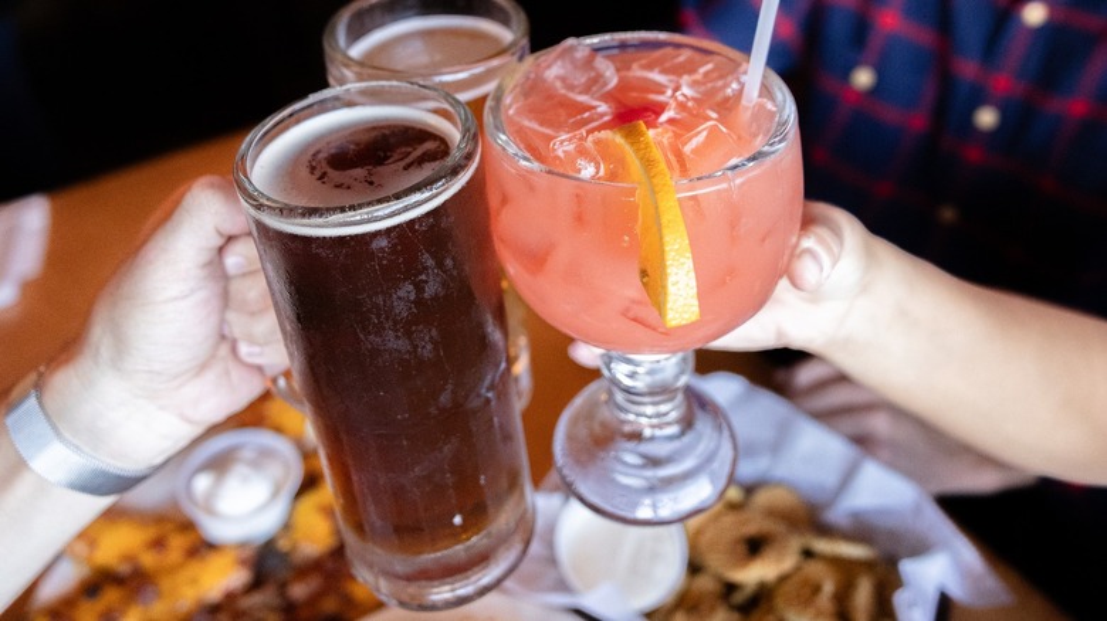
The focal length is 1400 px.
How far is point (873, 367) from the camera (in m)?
0.661
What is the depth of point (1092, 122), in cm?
74.1
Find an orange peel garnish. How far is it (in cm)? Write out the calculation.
Position in the image: (660, 230)
Endpoints: (635, 121), (681, 325)
Size in pixels = √((681 − 635)² + (325 − 121)²) = 209 px
True size ≈ 7.0 cm
Depth = focal length × true size ÷ size in pixels = 1400 × 7.0 ÷ 209 = 46.9 cm
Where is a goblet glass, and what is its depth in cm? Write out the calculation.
Position in the image: (599, 245)
Endpoints: (637, 33), (646, 522)
Size in pixels = √((646 − 637)² + (522 − 33)²) = 489 px
True size ≈ 17.7 cm
Depth = focal length × true size ÷ size in pixels = 1400 × 17.7 ÷ 489 = 50.7 cm
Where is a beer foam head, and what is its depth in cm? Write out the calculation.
Position in the image: (352, 165)
Endpoints: (256, 185), (457, 139)
Size in pixels = √((457 − 256)² + (185 − 139)²) = 206 px
True size ≈ 7.1 cm
Depth = focal length × true size ÷ size in pixels = 1400 × 7.1 ÷ 206 = 48.3 cm
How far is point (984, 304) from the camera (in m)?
0.653
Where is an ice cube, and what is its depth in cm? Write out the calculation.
Position in the image: (575, 70)
Endpoints: (535, 64), (618, 77)
Size in pixels = √((618 − 535)² + (77 − 64)²) = 84 px
True size ≈ 3.2 cm
Depth = focal length × true size ÷ size in pixels = 1400 × 3.2 ÷ 84 = 53.3 cm
